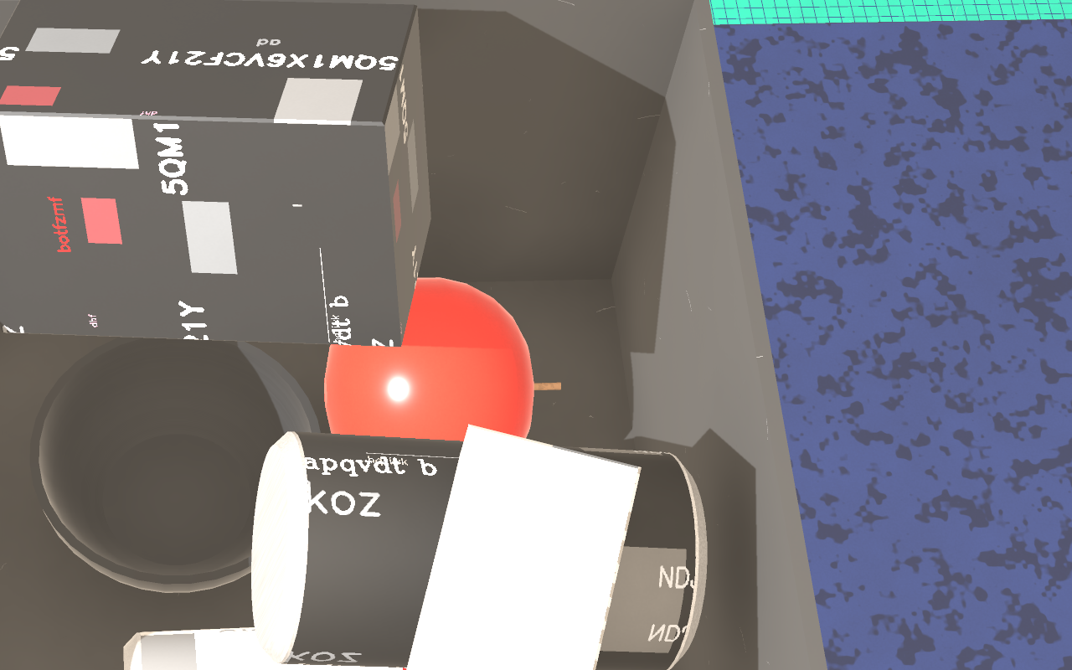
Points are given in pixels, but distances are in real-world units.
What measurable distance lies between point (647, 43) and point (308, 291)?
0.152 m

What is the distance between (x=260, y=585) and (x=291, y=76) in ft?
0.481

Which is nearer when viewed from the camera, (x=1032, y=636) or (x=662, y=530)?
(x=662, y=530)

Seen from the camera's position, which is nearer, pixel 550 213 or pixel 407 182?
pixel 407 182

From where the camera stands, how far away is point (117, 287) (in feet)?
2.341

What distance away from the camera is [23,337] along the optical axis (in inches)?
34.10

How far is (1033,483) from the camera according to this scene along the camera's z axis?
89.3 centimetres

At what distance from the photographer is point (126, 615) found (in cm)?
81.8

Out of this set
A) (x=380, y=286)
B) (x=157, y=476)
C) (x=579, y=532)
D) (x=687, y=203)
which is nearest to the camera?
(x=579, y=532)

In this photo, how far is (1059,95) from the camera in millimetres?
988

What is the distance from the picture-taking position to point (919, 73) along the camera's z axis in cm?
98.4

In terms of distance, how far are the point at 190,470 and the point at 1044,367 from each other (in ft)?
1.054

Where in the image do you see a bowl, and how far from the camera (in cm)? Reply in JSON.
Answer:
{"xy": [162, 456], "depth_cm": 84.5}

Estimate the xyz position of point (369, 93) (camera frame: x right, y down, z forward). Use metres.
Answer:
(-0.046, -0.067, 0.683)

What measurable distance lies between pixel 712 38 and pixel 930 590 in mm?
226

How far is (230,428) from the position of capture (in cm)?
84.9

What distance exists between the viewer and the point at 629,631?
0.697 meters

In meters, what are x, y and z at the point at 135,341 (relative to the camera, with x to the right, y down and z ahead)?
(-0.135, 0.002, 0.828)
